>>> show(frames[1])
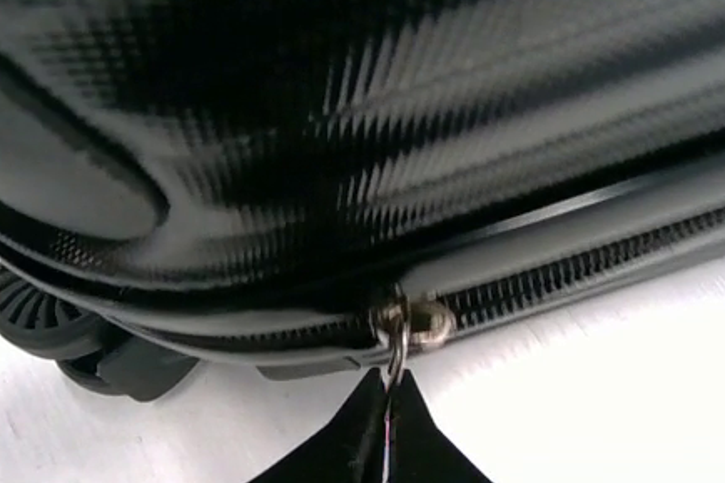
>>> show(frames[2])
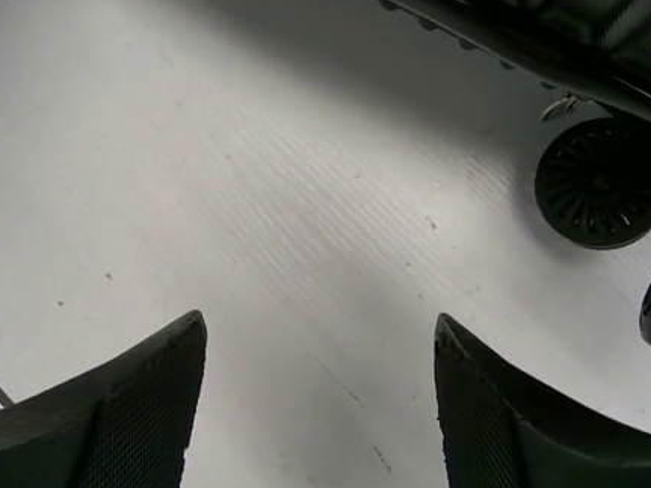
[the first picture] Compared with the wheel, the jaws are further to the right in the image.
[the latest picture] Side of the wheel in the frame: right.
